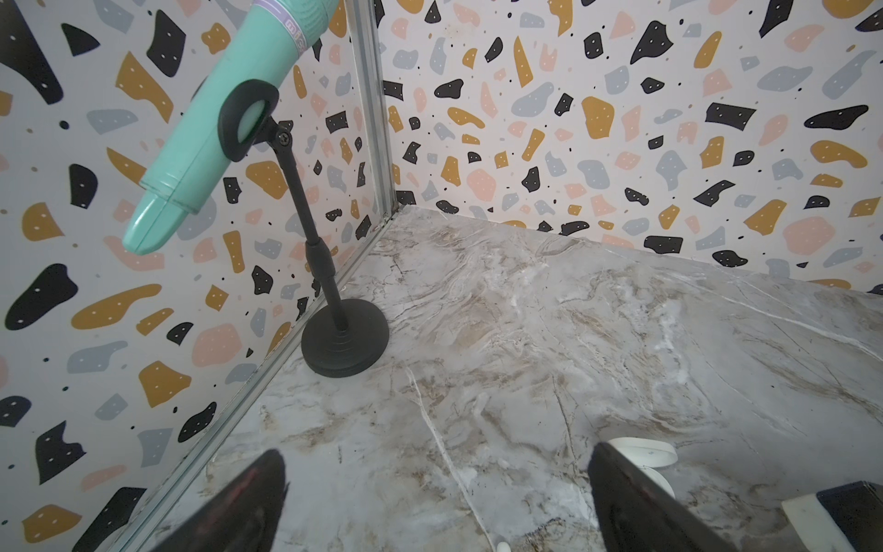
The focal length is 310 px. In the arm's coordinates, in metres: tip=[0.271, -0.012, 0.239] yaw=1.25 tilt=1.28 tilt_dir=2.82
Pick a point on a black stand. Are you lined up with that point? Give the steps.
Black stand: at (345, 340)
Where the gripper would land if lowered straight down: below the picture
Error right in the picture: about -0.116 m
Error up in the picture: about 0.207 m
Picture right, in the arm's axes = (cos(yaw), sin(yaw)) = (cos(1.25), sin(1.25)) = (0.315, 0.949)
Picture up, in the arm's axes = (-sin(yaw), cos(yaw)) = (-0.949, 0.315)
Move = error right * picture right + error up * picture up = -0.116 * (0.315, 0.949) + 0.207 * (-0.949, 0.315) = (-0.233, -0.045) m
Target = tip + move = (0.271, -0.012) + (-0.233, -0.045) = (0.038, -0.057) m
Length of the move = sqrt((-0.233)^2 + (-0.045)^2) = 0.237 m
Lined up (within 0.02 m)? 0.237 >= 0.02, so no
